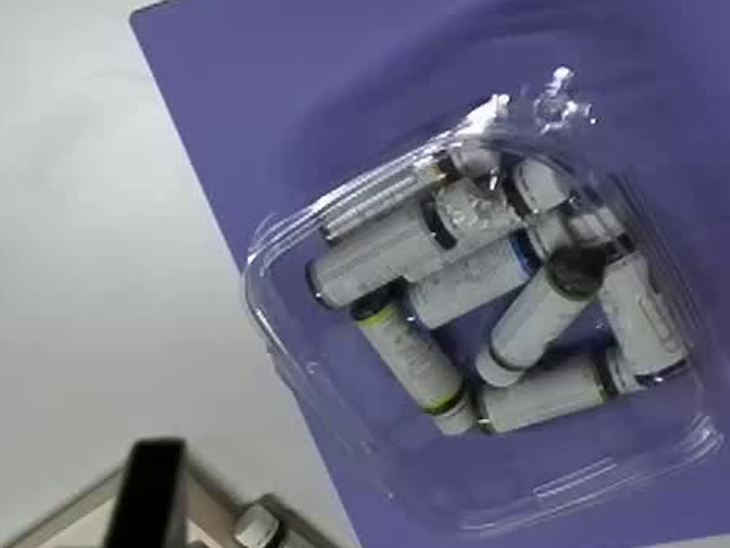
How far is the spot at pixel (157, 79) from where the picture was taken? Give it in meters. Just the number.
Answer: 0.494
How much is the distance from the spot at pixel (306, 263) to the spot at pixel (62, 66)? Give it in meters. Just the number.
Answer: 0.137
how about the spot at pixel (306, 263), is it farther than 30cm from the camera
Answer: yep
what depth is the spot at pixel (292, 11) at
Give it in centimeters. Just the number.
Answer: 47.3
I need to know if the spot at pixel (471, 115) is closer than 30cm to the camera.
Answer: nope
